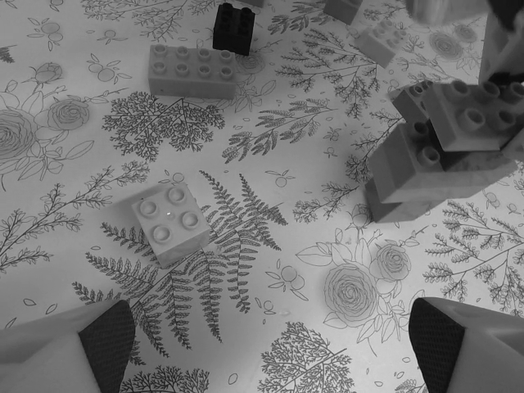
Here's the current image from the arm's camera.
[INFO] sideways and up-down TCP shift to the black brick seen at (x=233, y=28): Left 28 millimetres, then up 83 millimetres
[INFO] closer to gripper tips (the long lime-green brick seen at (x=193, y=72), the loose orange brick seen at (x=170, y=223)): The loose orange brick
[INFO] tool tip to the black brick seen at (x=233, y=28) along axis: 228 millimetres
